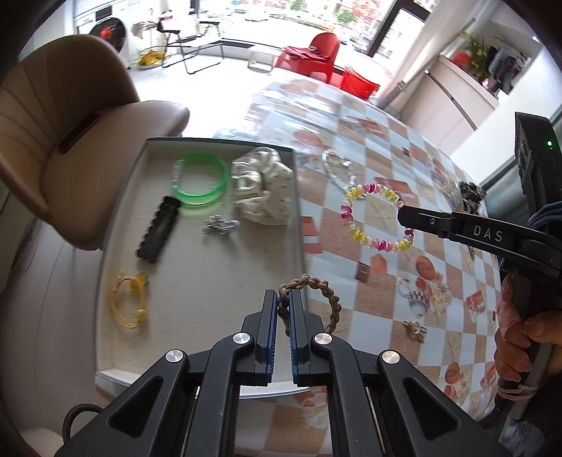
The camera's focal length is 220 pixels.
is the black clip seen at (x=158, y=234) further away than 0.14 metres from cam yes
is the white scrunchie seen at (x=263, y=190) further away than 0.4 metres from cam no
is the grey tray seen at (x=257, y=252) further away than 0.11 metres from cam yes
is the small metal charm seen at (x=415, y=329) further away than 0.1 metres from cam yes
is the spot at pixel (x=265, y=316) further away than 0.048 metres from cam yes
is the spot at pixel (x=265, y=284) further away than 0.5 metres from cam no
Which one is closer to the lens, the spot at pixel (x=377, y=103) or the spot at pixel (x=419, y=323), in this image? spot at pixel (x=419, y=323)
